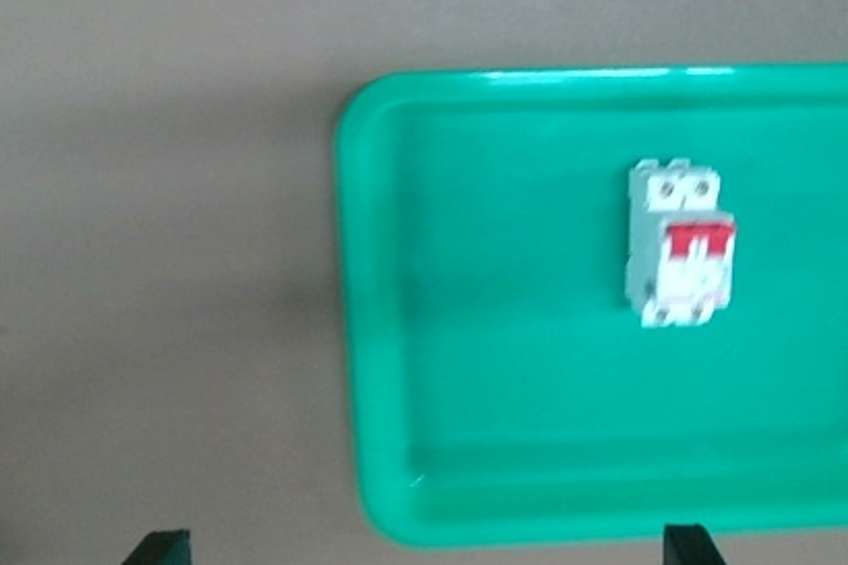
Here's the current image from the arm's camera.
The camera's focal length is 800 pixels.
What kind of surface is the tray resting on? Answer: The tray is resting on a plain greyish-brown surface.
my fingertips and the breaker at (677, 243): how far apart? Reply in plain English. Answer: 243 millimetres in a straight line.
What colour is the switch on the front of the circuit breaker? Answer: The switch is red.
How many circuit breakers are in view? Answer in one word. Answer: One
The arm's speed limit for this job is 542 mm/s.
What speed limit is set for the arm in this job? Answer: The arm's speed limit is 542 mm/s.
